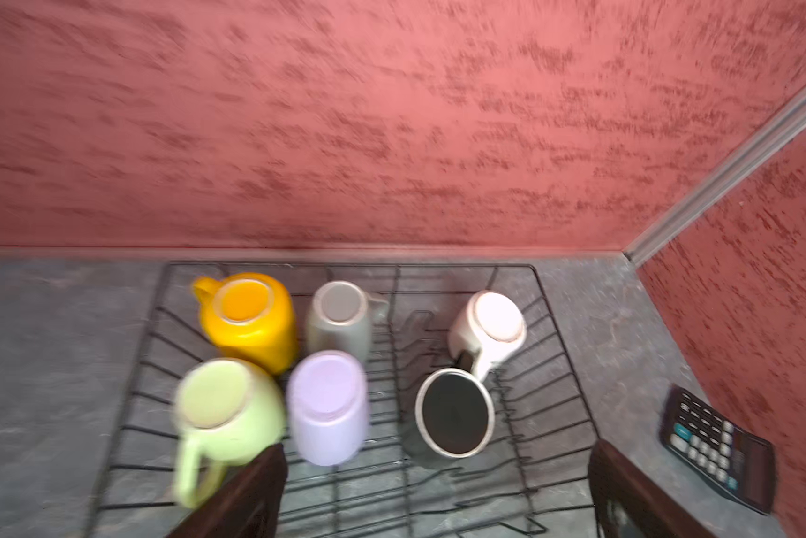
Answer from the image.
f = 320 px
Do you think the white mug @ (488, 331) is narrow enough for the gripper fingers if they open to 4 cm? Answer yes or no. no
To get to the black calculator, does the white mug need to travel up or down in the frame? down
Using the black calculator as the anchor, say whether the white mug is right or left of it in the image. left
